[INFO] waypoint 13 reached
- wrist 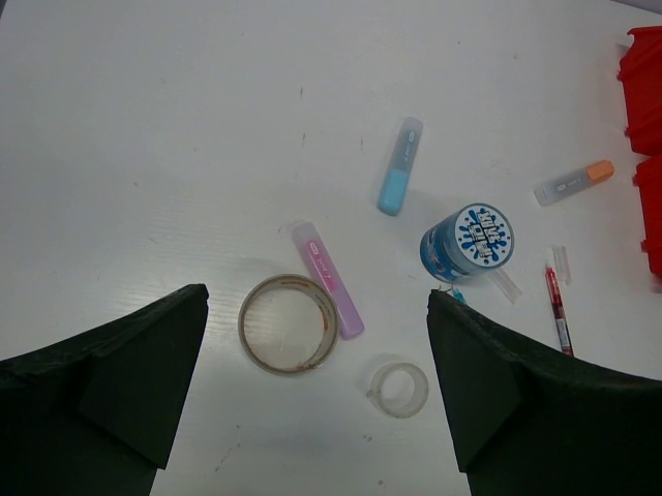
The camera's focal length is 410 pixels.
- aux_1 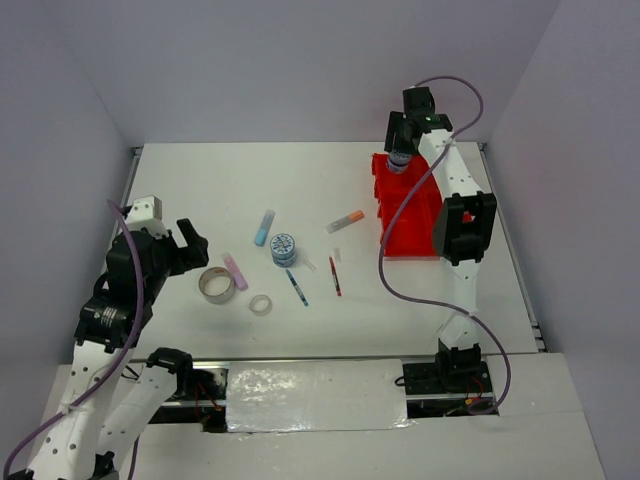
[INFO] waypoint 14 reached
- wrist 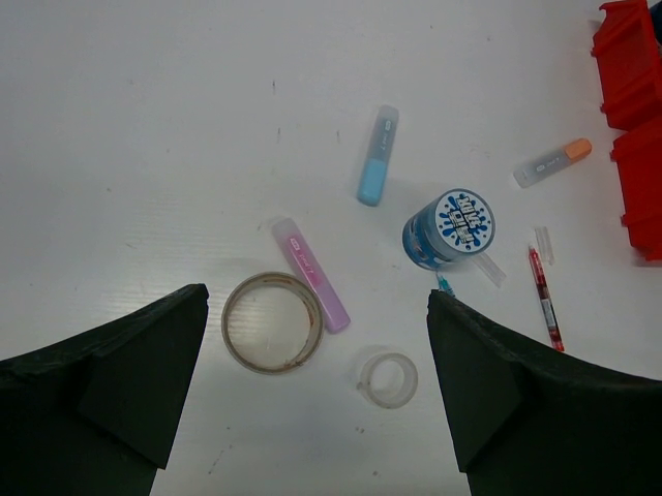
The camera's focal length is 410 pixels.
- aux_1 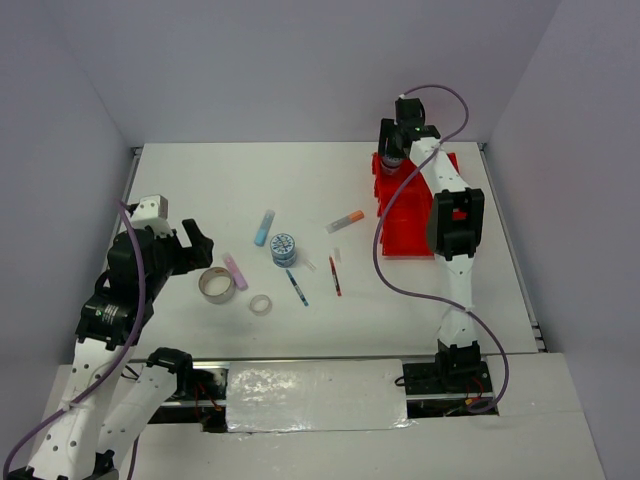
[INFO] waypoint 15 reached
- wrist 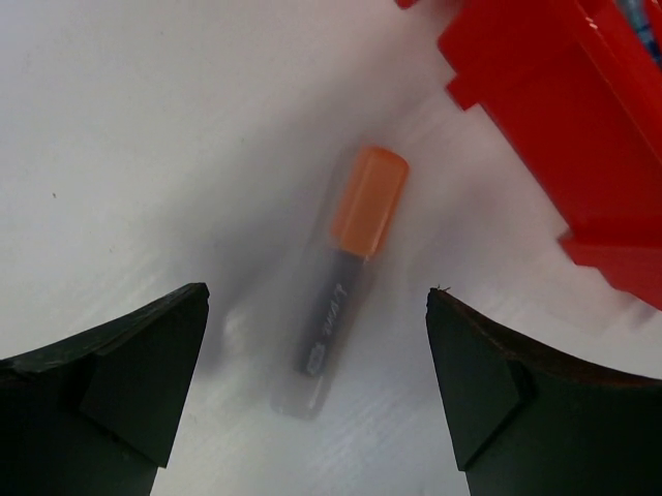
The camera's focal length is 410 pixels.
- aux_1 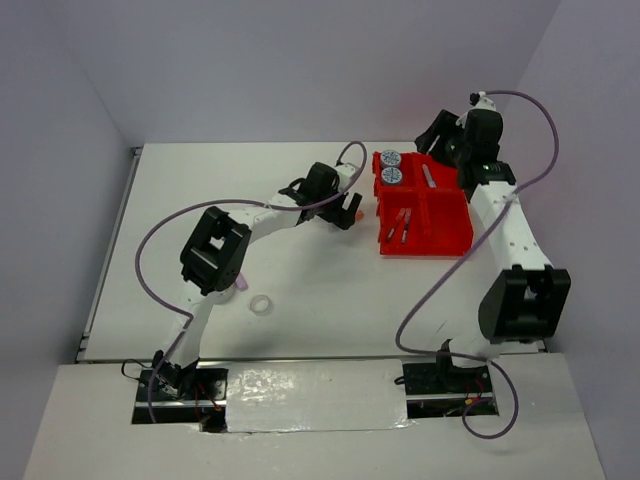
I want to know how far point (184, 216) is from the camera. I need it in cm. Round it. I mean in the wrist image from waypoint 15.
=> 17 cm
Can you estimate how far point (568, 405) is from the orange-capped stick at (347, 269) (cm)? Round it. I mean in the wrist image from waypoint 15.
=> 11 cm
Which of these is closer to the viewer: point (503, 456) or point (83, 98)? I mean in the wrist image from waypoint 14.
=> point (503, 456)
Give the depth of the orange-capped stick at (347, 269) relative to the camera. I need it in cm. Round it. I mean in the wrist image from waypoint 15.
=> 17 cm
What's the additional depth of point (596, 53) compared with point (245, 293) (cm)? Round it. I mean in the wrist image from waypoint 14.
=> 19 cm
